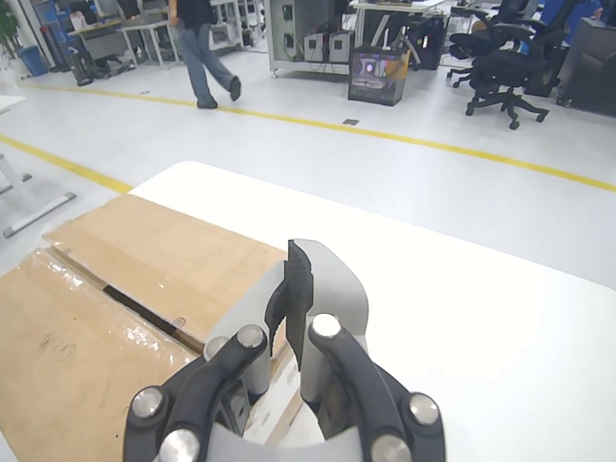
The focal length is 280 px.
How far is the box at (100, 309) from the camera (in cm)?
25.1
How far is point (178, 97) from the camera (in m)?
3.109
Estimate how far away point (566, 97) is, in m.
2.334
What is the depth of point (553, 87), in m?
2.463
